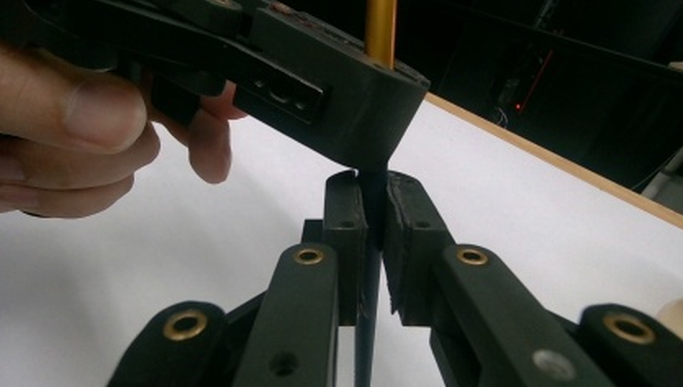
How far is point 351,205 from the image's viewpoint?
0.278 ft

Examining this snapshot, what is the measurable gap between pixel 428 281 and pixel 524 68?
6.804 ft

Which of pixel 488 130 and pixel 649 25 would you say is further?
pixel 649 25

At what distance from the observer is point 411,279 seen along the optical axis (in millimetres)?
80

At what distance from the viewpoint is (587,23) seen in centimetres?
154.2

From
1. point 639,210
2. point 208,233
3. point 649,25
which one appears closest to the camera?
point 208,233

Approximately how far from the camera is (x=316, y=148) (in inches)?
3.40

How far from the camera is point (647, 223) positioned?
12.90 inches

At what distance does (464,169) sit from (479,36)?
3.930 feet

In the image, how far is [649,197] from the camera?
1.342m

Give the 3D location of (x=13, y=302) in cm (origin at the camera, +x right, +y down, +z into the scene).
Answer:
(-15.2, 5.1, 16.5)

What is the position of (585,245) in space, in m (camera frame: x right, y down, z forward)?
(0.195, 0.041, 0.282)

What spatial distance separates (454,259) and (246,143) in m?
0.279

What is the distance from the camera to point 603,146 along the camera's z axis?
1443 mm

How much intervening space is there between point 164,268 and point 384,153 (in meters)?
0.161

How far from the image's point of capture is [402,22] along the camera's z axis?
1.425 meters
